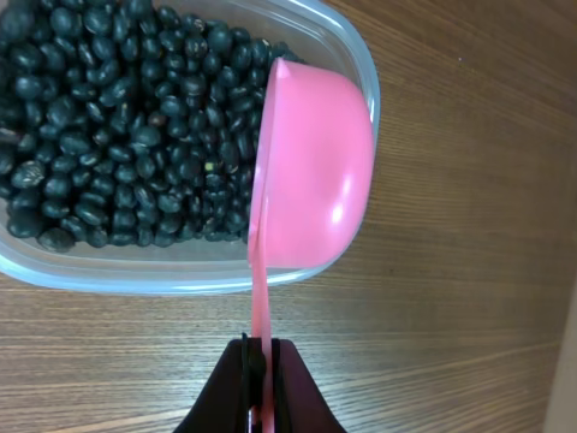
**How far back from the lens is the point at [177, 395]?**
Looks like 228 millimeters.

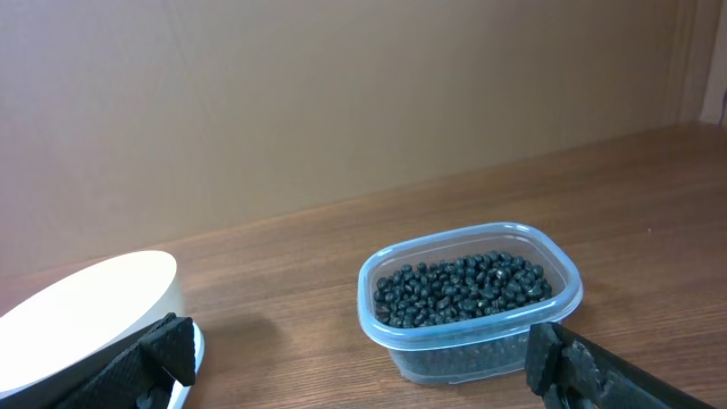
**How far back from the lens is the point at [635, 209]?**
Looks like 424 millimeters.

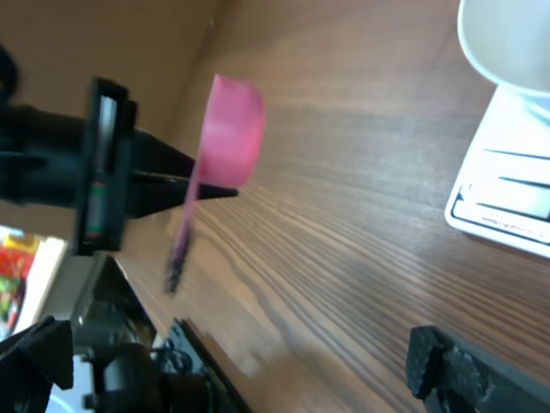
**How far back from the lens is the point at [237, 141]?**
Looks like 219 millimeters.

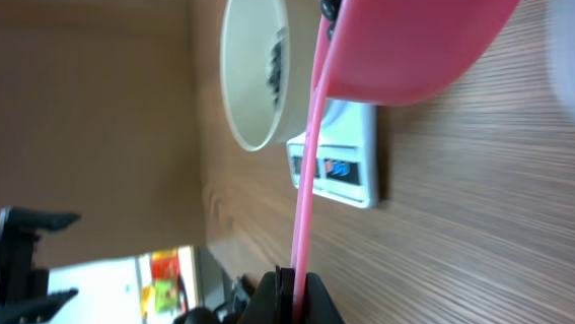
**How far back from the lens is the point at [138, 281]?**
Looks like 2431 millimeters.

